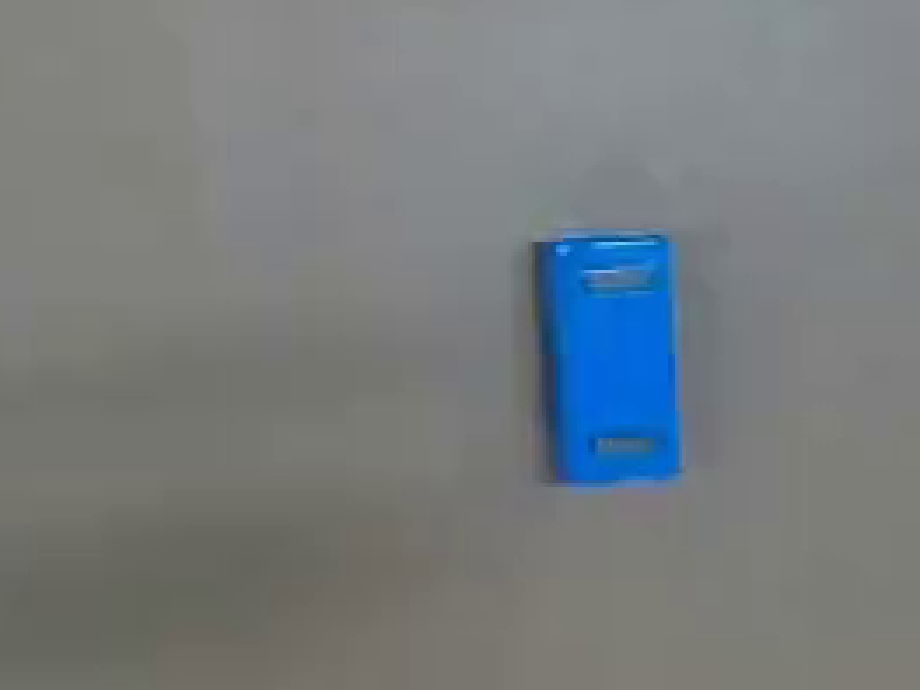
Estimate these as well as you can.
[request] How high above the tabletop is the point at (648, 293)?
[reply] It's 2.9 centimeters up.
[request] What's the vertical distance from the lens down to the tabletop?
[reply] The camera is at 60.8 centimeters.
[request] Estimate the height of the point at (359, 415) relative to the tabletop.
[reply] Its height is 0.0 centimeters.
